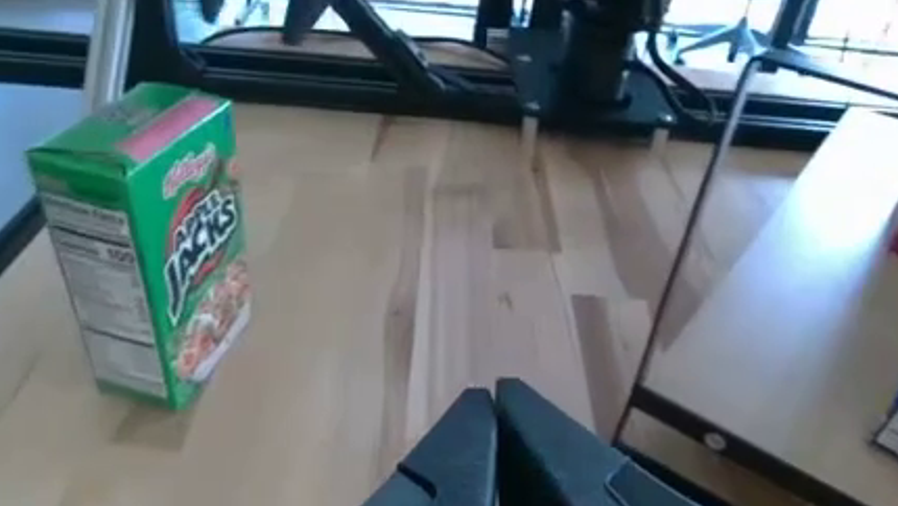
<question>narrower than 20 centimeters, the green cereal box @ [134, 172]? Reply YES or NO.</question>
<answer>YES</answer>
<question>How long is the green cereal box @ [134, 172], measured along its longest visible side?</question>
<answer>Approx. 13.1 centimeters</answer>
